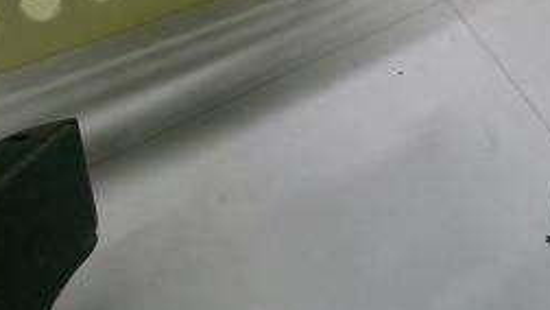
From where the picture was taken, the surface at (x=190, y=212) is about 12.6 cm away.
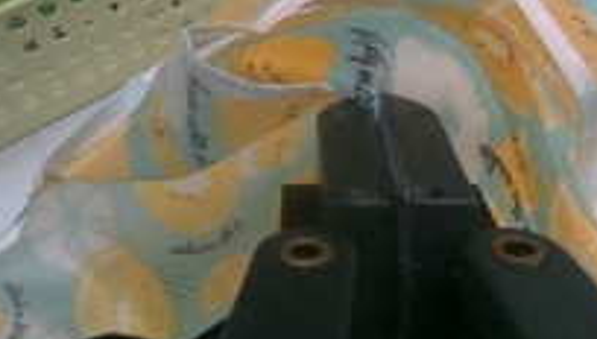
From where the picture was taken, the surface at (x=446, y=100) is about 15.3 cm away.
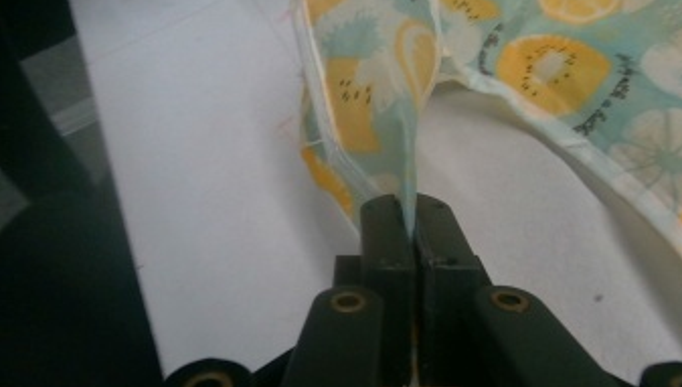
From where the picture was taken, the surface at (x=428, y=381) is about 7.8 cm away.
